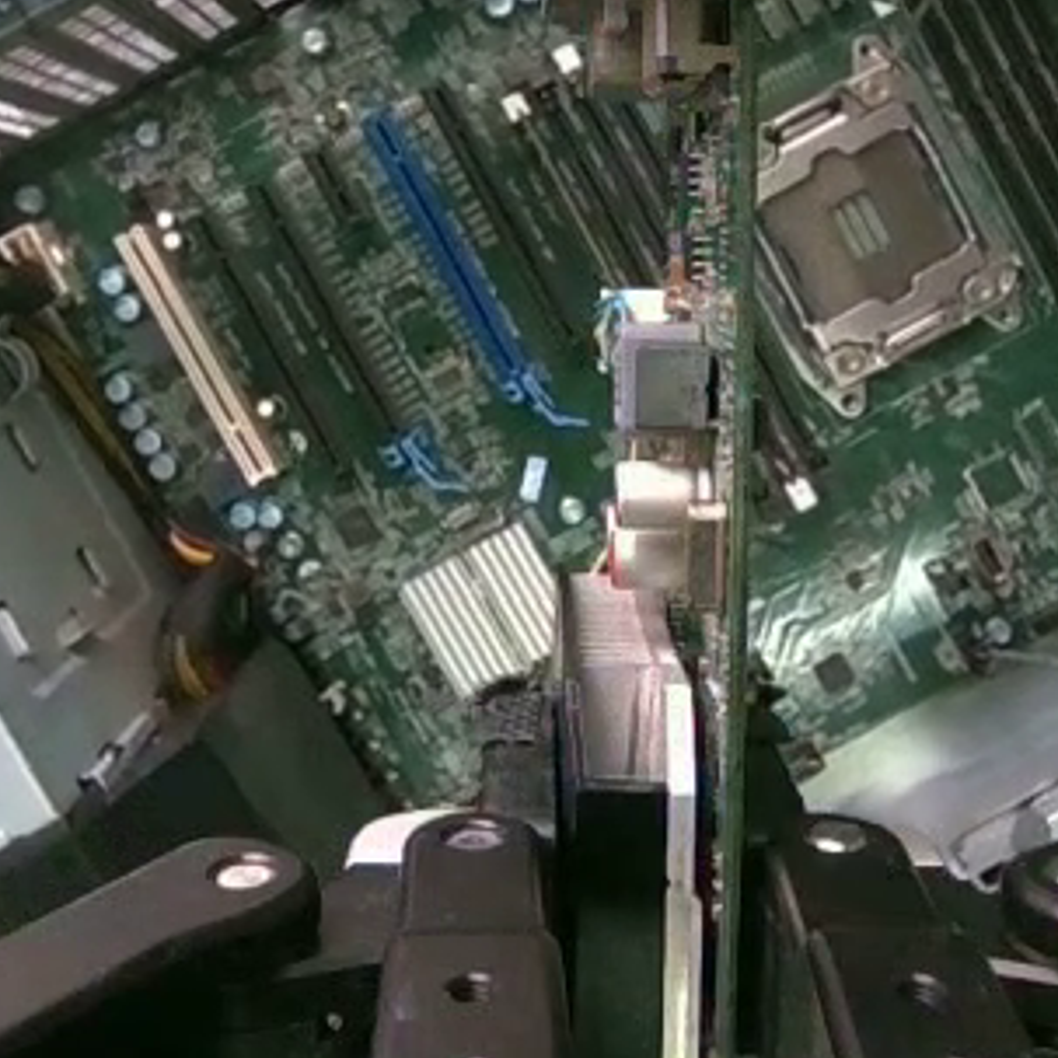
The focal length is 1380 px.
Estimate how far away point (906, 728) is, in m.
0.446
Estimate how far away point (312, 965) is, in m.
0.098
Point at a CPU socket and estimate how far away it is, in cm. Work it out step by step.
Pixel: (881, 260)
Endpoints: (783, 112), (936, 341)
Apparent size = sqrt((936 - 783)^2 + (341 - 112)^2) = 275 px
Physical size: about 8.5 cm
Distance from the camera = focal length * physical size / apparent size = 1380 * 8.5 / 275 = 42.7 cm
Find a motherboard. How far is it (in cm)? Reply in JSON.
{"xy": [336, 253], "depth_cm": 42.4}
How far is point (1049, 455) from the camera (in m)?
0.432
